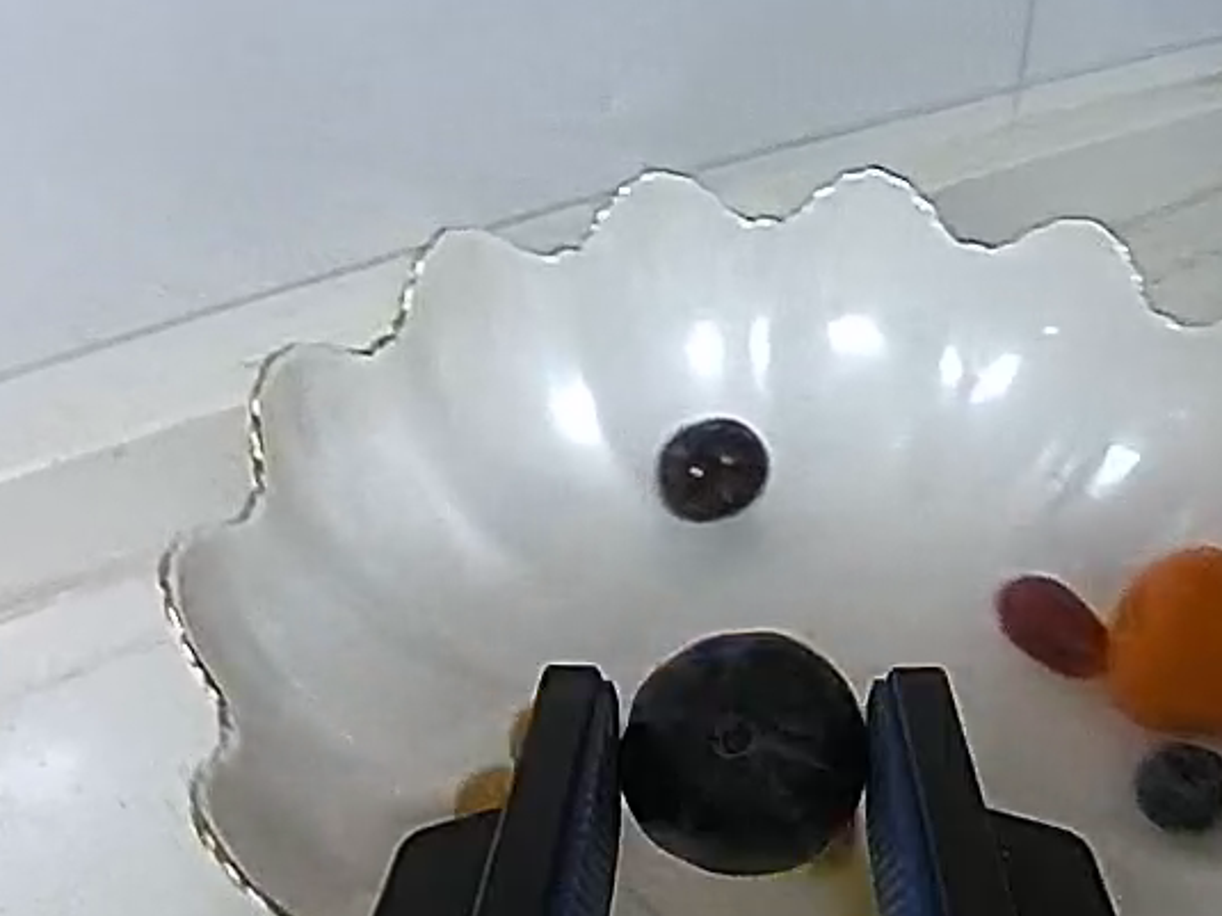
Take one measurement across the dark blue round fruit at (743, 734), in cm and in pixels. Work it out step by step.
True span ≈ 2.2 cm
Opposite edges: (743, 633), (743, 873)
Span in pixels = 873 - 633 = 240 px
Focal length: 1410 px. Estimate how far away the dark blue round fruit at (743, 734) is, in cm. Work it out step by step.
Distance from the camera = focal length · true span / span in pixels = 1410 · 2.2 / 240 = 12.9 cm
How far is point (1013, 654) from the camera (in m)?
0.349
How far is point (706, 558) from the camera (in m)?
0.370
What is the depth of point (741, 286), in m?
0.396
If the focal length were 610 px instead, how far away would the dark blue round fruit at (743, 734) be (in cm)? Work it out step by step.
Distance from the camera = focal length · true span / span in pixels = 610 · 2.2 / 240 = 5.6 cm
